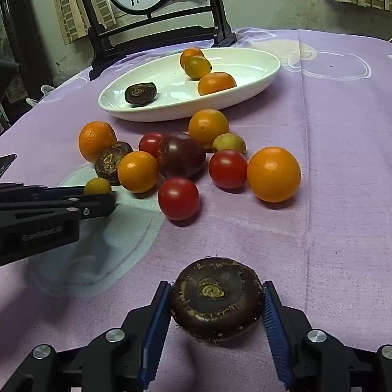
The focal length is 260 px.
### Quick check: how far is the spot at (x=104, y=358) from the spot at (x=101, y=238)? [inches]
5.4

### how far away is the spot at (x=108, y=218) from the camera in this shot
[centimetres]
20.2

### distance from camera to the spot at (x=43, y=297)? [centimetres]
15.8

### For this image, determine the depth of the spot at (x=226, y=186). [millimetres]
186

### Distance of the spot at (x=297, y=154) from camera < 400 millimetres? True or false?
True.

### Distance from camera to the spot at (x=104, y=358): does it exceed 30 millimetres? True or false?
True.

